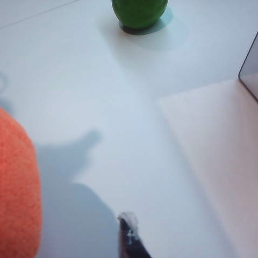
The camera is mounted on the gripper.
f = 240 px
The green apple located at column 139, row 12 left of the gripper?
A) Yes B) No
B
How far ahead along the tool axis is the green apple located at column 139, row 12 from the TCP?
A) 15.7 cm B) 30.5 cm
B
